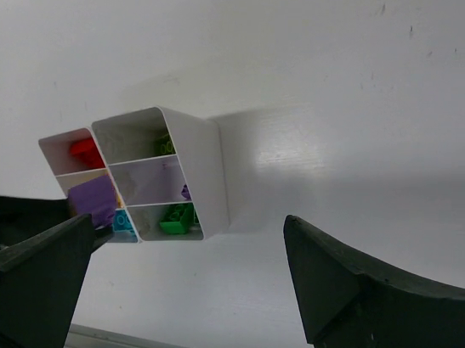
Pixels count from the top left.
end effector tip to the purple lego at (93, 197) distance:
125 millimetres
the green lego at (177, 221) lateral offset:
Left 25 millimetres
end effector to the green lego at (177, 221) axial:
155 millimetres
